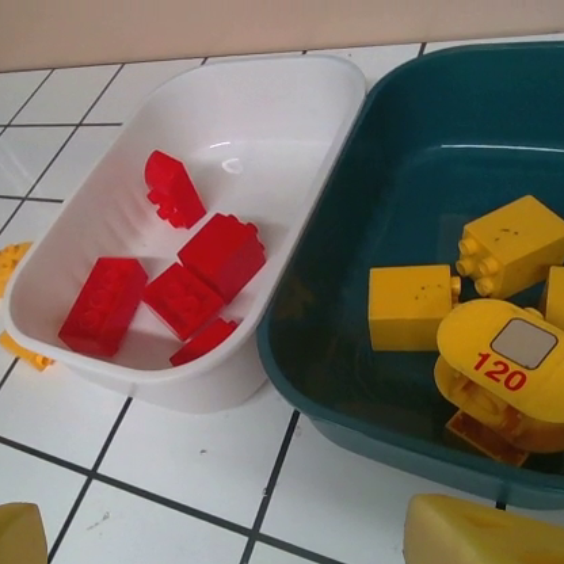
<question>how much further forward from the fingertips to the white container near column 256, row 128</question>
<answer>Around 35.3 centimetres to go.</answer>
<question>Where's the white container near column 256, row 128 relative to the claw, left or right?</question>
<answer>My answer: right.</answer>
